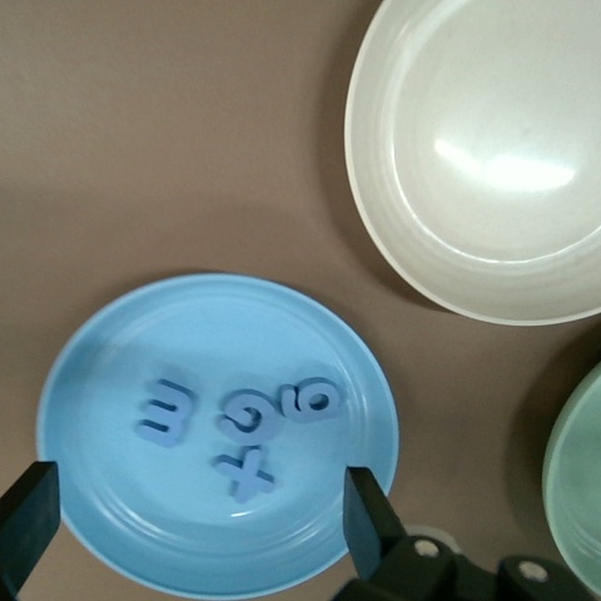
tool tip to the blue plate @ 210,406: 11.8 cm
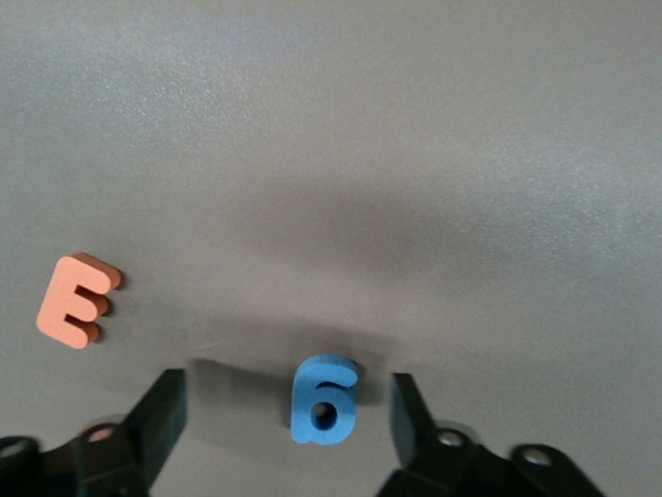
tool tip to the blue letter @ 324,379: 2.2 cm
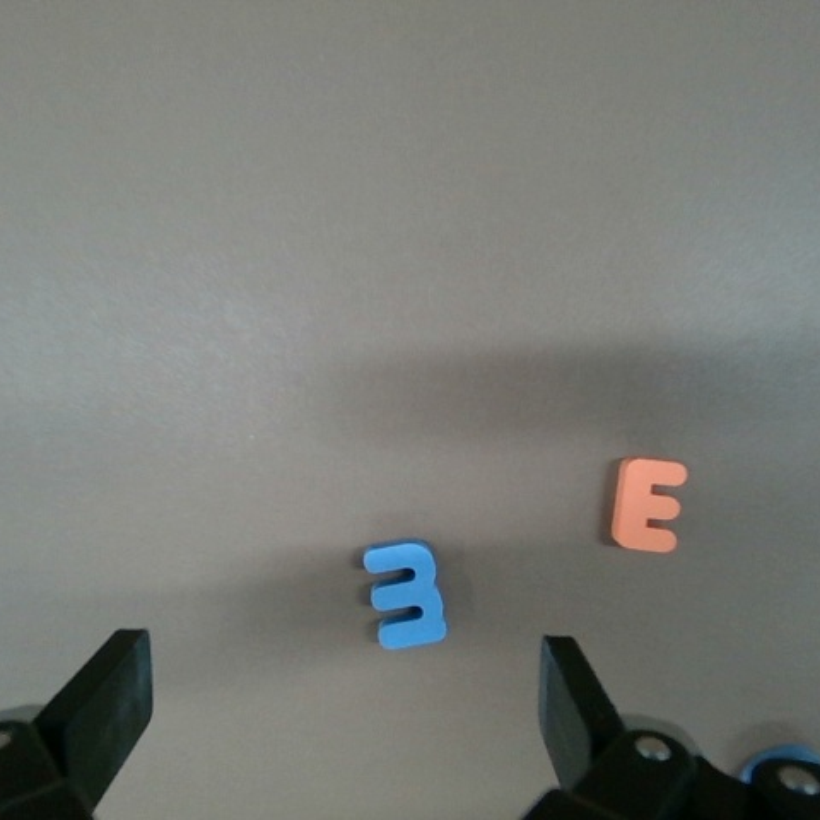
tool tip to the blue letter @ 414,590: 7.1 cm
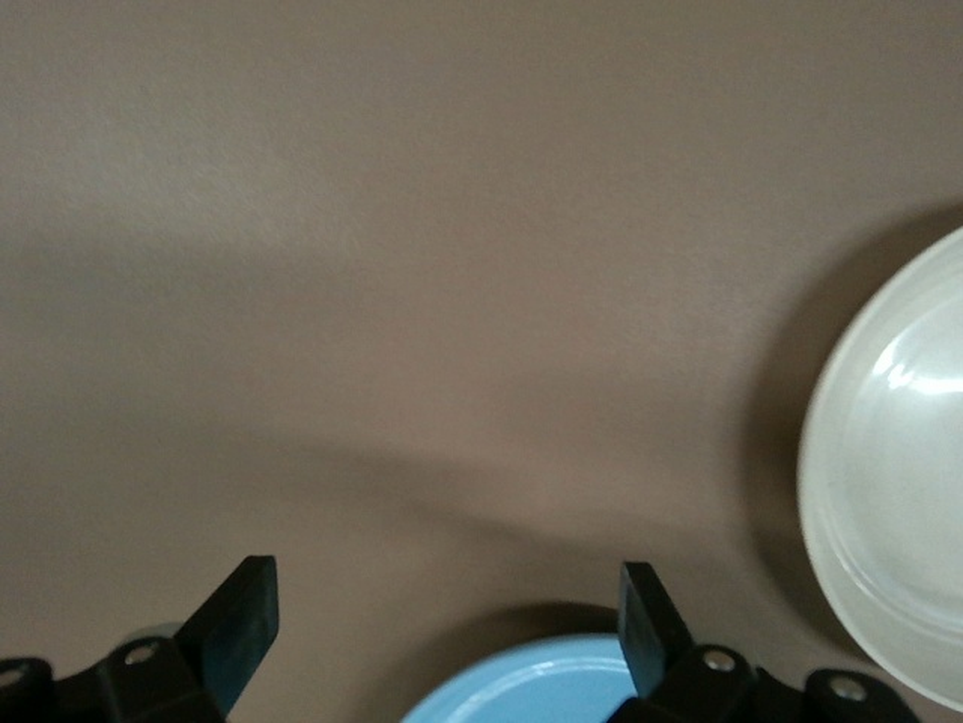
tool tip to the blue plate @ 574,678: 10.9 cm
